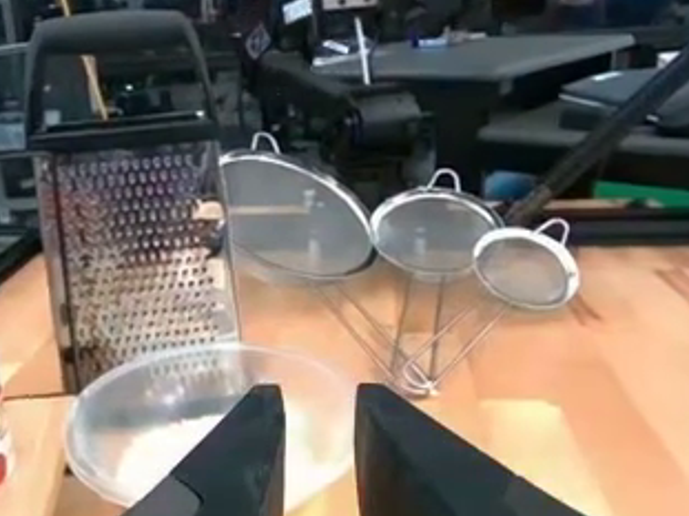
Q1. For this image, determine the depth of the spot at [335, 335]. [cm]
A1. 56.6

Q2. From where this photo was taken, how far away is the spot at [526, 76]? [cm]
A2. 112.6

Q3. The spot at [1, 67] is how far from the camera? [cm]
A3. 253.0

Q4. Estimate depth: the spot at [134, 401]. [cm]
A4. 40.7

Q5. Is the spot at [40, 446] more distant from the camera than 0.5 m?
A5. No.

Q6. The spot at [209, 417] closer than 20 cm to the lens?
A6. No.

